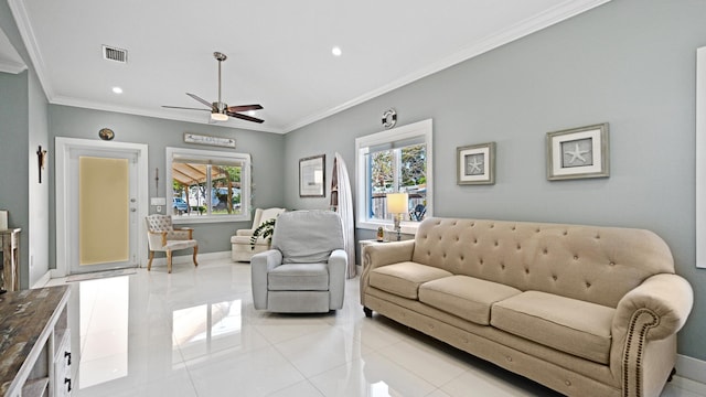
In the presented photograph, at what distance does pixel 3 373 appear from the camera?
0.88 meters

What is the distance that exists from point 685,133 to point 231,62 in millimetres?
4109

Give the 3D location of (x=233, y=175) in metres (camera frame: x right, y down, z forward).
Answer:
(-2.43, -0.46, 6.54)

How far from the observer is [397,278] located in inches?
111

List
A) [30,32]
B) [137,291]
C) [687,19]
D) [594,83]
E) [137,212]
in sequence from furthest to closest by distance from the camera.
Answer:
1. [137,212]
2. [137,291]
3. [30,32]
4. [594,83]
5. [687,19]

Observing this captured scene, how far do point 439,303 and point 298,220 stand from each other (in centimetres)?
198

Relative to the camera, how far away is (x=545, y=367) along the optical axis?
183cm

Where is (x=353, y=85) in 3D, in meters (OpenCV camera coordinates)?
(0.01, -1.55, 4.42)

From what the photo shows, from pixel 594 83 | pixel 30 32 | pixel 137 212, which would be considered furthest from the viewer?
pixel 137 212

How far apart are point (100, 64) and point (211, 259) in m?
3.61

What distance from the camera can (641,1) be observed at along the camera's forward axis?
2.28 m

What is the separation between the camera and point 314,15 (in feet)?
9.37

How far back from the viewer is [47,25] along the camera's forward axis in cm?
300

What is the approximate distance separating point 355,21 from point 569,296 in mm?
2810

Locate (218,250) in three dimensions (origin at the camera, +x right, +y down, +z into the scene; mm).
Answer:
(-2611, 1021, 6281)

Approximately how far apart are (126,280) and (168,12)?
12.3 ft

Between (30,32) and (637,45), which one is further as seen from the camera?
(30,32)

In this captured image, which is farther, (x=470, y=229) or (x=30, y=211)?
(x=30, y=211)

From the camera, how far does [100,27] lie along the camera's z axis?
3020 millimetres

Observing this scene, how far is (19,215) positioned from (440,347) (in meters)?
4.44

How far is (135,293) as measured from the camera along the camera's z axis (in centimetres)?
402

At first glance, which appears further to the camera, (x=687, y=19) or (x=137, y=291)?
(x=137, y=291)

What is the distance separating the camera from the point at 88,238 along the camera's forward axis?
5.20 m
